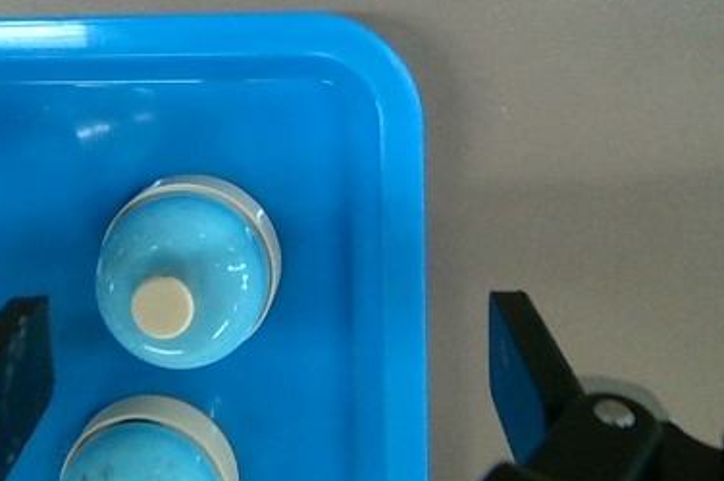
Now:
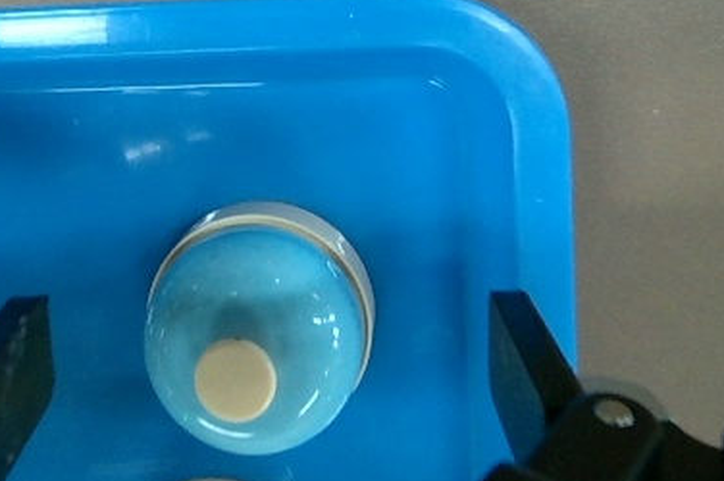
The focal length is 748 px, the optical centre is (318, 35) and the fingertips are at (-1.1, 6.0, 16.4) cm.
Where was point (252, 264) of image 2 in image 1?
[181, 222]
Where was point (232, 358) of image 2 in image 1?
[160, 290]
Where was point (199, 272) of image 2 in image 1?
[140, 227]
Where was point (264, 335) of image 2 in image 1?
[186, 274]
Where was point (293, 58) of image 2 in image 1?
[217, 62]
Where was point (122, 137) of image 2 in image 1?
[78, 122]
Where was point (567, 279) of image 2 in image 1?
[419, 239]
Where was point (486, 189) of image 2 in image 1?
[363, 168]
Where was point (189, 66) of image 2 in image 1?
[137, 66]
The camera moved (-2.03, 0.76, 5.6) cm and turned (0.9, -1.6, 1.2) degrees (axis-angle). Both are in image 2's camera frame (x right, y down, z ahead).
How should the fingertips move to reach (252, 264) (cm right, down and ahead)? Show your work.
In image 1: (181, 222)
Lens distortion: small
Corrected for the turn = (181, 222) rotated by (-0.9, 1.6, -1.2) degrees = (206, 236)
Parallax in x = 206 - 252 = -46 px
Pixels from centre = 206 - 318 = -112 px
Depth = (focal length * move right - pixels from centre * move ahead) / parallax = (748 * (-2.03) - (-112) * 5.6) / (-46) = (-1518.44 - (-627.2)) / (-46) = -891.24 / (-46) = 19.4 cm
Right of the camera = (x - centre x) * depth / focal length = (252 - 318) * 19.4 / 748 = -1.7 cm
Down from the camera = (y - centre y) * depth / focal length = (264 - 35) * 19.4 / 748 = 5.9 cm
Offset = (right, down, depth) - fingertips = (-1.7, 5.9, 19.4) - (-1.1, 6.0, 16.4) = (-0.6, -0.1, 3.0) cm
Between the fingers? no
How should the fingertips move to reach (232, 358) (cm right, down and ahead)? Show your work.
In image 1: (160, 290)
Lens distortion: small
Corrected for the turn = (160, 290) rotated by (-0.9, 1.6, -1.2) degrees = (186, 305)
Parallax in y = 305 - 358 = -53 px
Pixels from centre = 305 - 35 = 270 px
Depth = (focal length * move down - pixels from centre * move ahead) / parallax = (748 * 0.76 - 270 * 5.6) / (-53) = (568.48 - 1512) / (-53) = -943.52 / (-53) = 17.8 cm
Right of the camera = (x - centre x) * depth / focal length = (232 - 318) * 17.8 / 748 = -2.0 cm
Down from the camera = (y - centre y) * depth / focal length = (358 - 35) * 17.8 / 748 = 7.7 cm
Offset = (right, down, depth) - fingertips = (-2.0, 7.7, 17.8) - (-1.1, 6.0, 16.4) = (-0.9, 1.7, 1.4) cm
Between the fingers? no
